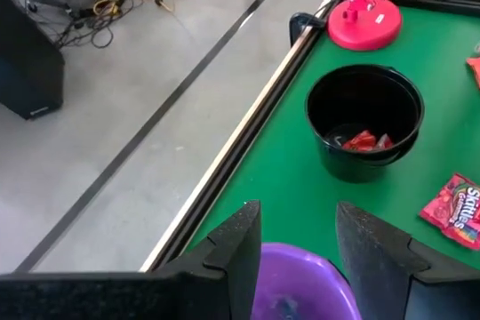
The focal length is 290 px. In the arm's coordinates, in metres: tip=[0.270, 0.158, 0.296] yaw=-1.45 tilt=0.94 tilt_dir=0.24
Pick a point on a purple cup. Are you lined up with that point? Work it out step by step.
Purple cup: at (303, 292)
Spot straight below the gripper: (319, 296)
Error right in the image ≈ -0.019 m
Error up in the image ≈ 0.012 m
Image right, in the arm's axes = (cos(yaw), sin(yaw)) = (cos(-1.45), sin(-1.45)) = (0.121, -0.993)
Image up, in the arm's axes = (-sin(yaw), cos(yaw)) = (0.993, 0.121)
Move = error right × image right + error up × image up = -0.019 × (0.121, -0.993) + 0.012 × (0.993, 0.121) = (0.010, 0.020) m
New position = tip + move = (0.270, 0.158) + (0.010, 0.020) = (0.280, 0.178) m
Length of the move = √(0.010² + 0.020²) = 0.022 m
Lined up (within 0.02 m)? 0.022 ≥ 0.02, so no
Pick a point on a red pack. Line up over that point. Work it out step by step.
Red pack: at (465, 205)
Spot straight below the gripper: (319, 296)
Error right in the image ≈ 0.198 m
Error up in the image ≈ 0.116 m
Image right, in the arm's axes = (cos(yaw), sin(yaw)) = (cos(-1.45), sin(-1.45)) = (0.121, -0.993)
Image up, in the arm's axes = (-sin(yaw), cos(yaw)) = (0.993, 0.121)
Move = error right × image right + error up × image up = 0.198 × (0.121, -0.993) + 0.116 × (0.993, 0.121) = (0.139, -0.183) m
New position = tip + move = (0.270, 0.158) + (0.139, -0.183) = (0.409, -0.025) m
Length of the move = √(0.139² + (-0.183)²) = 0.230 m
Lined up before the move (within 0.02 m)? 0.230 ≥ 0.02, so no
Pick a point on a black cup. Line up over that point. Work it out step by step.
Black cup: at (363, 98)
Spot straight below the gripper: (319, 296)
Error right in the image ≈ 0.088 m
Error up in the image ≈ 0.280 m
Image right, in the arm's axes = (cos(yaw), sin(yaw)) = (cos(-1.45), sin(-1.45)) = (0.121, -0.993)
Image up, in the arm's axes = (-sin(yaw), cos(yaw)) = (0.993, 0.121)
Move = error right × image right + error up × image up = 0.088 × (0.121, -0.993) + 0.280 × (0.993, 0.121) = (0.289, -0.054) m
New position = tip + move = (0.270, 0.158) + (0.289, -0.054) = (0.559, 0.104) m
Length of the move = √(0.289² + (-0.054)²) = 0.294 m
Lined up before the move (within 0.02 m)? 0.294 ≥ 0.02, so no
